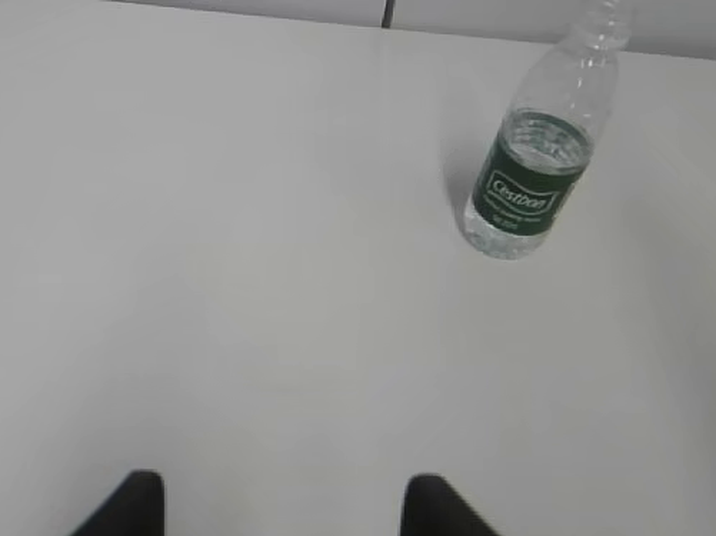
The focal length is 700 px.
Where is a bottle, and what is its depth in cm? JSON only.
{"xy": [552, 127], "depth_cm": 41.9}
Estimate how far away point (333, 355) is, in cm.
42.1
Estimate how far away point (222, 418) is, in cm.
38.7
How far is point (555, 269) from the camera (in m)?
0.484
